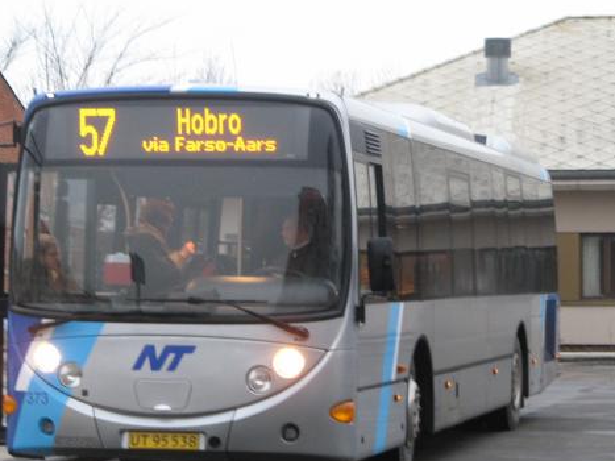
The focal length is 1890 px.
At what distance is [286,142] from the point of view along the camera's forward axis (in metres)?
12.9

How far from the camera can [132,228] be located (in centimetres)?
1281

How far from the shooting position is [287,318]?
40.9 ft

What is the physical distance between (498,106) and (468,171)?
2796 centimetres

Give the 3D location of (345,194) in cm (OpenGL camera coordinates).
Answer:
(26, 25, -1286)

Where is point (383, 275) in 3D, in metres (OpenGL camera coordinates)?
(0.52, -0.31, -12.86)

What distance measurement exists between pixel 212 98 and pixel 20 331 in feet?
6.79

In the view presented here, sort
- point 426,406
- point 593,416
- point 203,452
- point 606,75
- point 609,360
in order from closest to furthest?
1. point 203,452
2. point 426,406
3. point 593,416
4. point 609,360
5. point 606,75

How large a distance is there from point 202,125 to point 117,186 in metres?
0.71

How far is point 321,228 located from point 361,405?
1.23 metres

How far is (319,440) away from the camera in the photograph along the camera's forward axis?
12.5 meters

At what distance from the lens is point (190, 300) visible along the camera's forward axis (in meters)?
12.6

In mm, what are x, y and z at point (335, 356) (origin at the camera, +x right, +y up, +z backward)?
(184, -835, -12551)

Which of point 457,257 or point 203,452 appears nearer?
point 203,452

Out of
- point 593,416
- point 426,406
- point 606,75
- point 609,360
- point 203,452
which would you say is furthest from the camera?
point 606,75

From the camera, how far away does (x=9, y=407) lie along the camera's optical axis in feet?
42.6

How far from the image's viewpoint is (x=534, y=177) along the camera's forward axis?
70.8 feet

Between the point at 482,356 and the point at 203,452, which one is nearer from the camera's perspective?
the point at 203,452

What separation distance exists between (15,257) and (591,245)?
28.9 m

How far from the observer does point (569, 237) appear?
133 ft

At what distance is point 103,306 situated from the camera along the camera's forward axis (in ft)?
41.7

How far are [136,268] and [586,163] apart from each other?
2874 centimetres
